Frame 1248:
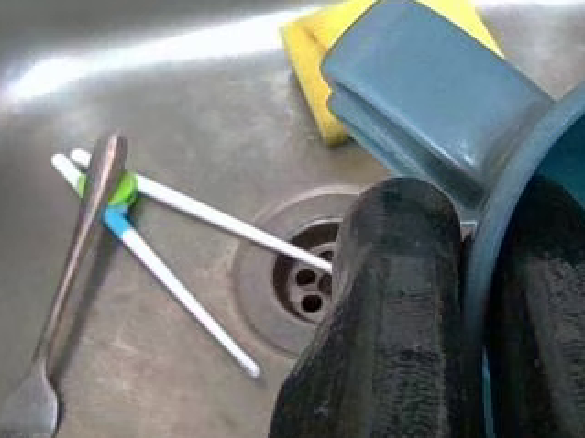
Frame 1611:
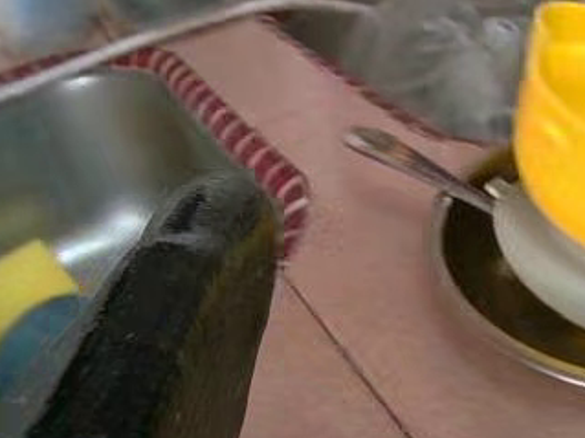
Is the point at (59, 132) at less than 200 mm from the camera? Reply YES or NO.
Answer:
NO.
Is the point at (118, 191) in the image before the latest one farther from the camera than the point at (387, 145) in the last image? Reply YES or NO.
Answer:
YES.
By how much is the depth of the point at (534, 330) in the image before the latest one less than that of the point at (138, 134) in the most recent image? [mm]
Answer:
489
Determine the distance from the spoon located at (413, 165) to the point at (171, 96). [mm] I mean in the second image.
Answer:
252
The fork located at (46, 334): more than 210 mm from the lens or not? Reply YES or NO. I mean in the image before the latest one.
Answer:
YES.
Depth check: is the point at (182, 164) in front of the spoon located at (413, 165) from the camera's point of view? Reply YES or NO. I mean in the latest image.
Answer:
NO.
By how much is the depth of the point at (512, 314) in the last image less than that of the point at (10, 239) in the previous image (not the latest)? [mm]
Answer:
106
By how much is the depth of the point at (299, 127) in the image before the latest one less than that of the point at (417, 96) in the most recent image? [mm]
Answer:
222
